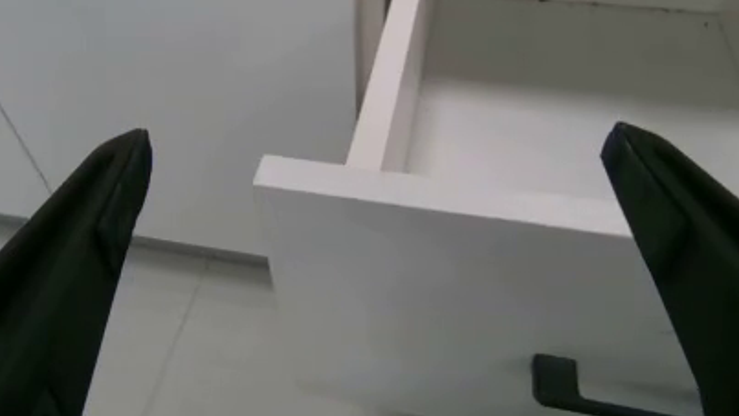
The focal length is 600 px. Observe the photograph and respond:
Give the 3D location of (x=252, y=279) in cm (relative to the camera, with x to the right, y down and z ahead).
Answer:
(-16.1, 9.7, 81.5)

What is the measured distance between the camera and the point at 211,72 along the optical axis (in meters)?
0.503

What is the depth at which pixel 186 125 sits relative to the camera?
0.564 metres

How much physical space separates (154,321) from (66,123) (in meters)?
0.301

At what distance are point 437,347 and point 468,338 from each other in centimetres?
2.1

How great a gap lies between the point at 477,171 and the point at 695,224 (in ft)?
1.251

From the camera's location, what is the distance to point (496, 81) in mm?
538

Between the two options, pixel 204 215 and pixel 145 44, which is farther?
pixel 204 215

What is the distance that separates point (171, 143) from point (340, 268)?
1.230ft

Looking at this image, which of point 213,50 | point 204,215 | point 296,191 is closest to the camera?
point 296,191

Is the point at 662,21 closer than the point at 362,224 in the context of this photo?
No

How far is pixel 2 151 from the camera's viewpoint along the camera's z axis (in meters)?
0.648

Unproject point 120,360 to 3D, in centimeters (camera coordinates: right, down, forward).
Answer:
(-31.6, 19.3, 74.5)

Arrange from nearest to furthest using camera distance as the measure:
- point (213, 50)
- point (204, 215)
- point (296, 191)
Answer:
1. point (296, 191)
2. point (213, 50)
3. point (204, 215)

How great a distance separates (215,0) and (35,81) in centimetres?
23.0

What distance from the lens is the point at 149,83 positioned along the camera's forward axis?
52.7 cm

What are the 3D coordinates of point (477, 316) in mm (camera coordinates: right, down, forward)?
(52, 52, 291)

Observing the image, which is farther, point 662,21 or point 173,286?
point 173,286

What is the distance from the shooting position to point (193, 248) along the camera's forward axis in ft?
2.709

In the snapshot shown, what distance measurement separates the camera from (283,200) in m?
0.241

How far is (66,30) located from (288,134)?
212mm

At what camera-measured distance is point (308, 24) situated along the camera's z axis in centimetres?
45.0

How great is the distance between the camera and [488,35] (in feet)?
1.884
